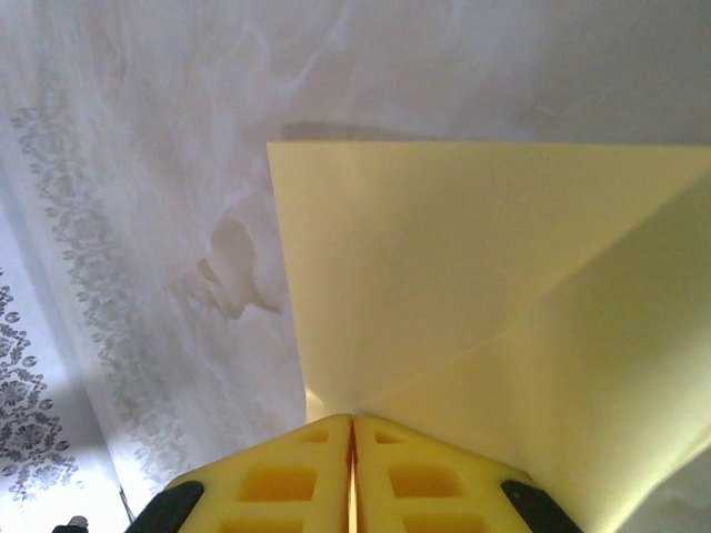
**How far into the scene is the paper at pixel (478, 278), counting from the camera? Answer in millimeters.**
Around 61 millimetres.

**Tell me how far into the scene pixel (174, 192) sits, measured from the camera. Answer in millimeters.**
Around 136 millimetres.

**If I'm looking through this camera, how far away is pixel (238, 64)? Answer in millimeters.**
Around 90 millimetres.

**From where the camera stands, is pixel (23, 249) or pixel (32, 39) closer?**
Pixel (32, 39).

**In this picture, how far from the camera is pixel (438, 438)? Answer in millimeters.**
Around 77 millimetres.

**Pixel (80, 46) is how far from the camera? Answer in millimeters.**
Around 163 millimetres.

